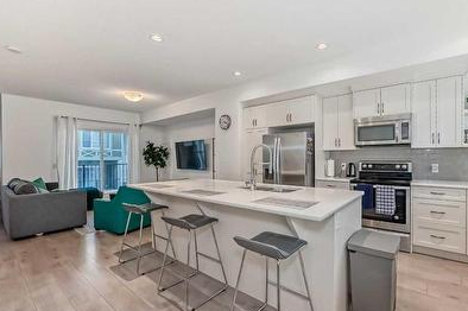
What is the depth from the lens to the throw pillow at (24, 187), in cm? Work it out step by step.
Edges: (12, 189), (36, 188)
Real size parallel to the image plane ≈ 38.0 cm
Size in the image = √((36 − 12)² + (189 − 188)²) = 24 px
Focal length ≈ 240 px
Depth = focal length × real size / size in the image = 240 × 38.0 / 24 = 380.0 cm
